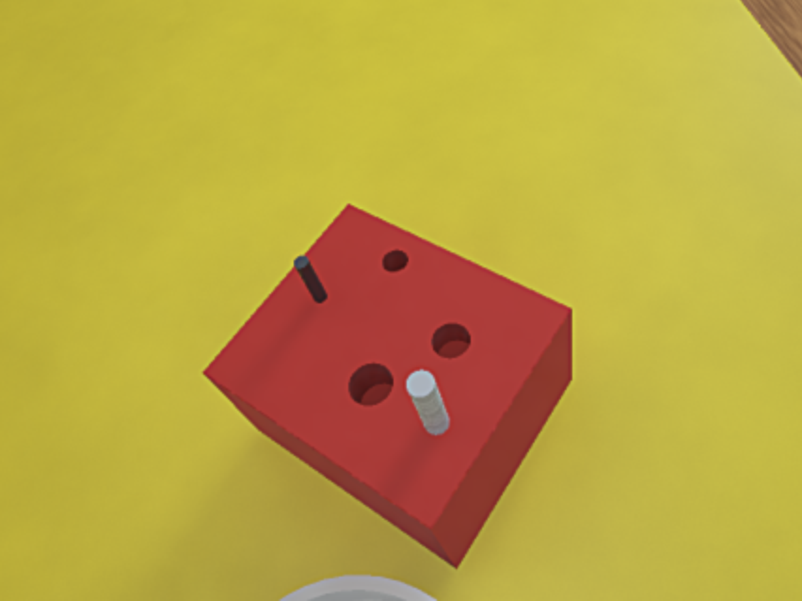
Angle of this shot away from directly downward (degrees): 33
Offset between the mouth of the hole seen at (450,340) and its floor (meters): 0.013
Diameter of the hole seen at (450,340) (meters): 0.013
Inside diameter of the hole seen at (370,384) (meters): 0.015
